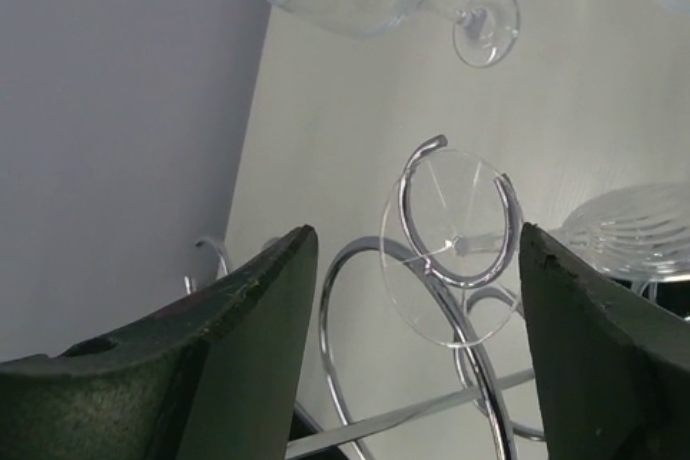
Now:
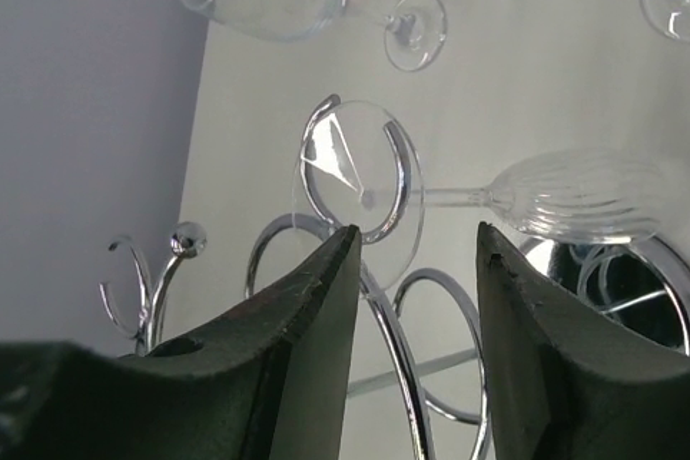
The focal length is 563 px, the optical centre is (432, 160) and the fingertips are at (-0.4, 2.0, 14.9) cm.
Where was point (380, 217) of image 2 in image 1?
[479, 266]
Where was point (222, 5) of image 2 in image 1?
out of view
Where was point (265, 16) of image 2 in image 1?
[340, 10]
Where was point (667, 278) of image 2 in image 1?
out of view
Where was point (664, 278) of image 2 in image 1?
out of view
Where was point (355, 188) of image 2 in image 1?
[449, 232]
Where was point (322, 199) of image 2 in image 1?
[418, 233]
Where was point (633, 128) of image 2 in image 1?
out of view
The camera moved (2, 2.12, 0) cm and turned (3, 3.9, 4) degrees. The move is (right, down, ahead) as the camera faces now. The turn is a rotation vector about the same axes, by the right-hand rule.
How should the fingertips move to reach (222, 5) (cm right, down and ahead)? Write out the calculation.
Match in image 1: out of view, so can't triangulate
Depth by eye ≈ 33.9 cm
Right of the camera ≈ -12.7 cm
Down from the camera ≈ -9.5 cm
Offset = (right, down, depth) - fingertips = (-12.7, -9.5, 33.9) - (-0.4, 2.0, 14.9) = (-12.3, -11.5, 19.0) cm
Between the fingers? no
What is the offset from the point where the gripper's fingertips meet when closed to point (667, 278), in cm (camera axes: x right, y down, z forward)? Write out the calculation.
Match in image 1: out of view, so can't triangulate
Depth by eye ≈ 32.5 cm
Right of the camera = (x - centre x) × depth / focal length = (667 - 432) × 32.5 / 563 = 13.6 cm
Down from the camera = (y - centre y) × depth / focal length = (278 - 160) × 32.5 / 563 = 6.8 cm
Offset = (right, down, depth) - fingertips = (13.6, 6.8, 32.5) - (-0.4, 2.0, 14.9) = (14.0, 4.8, 17.6) cm
Between the fingers? no
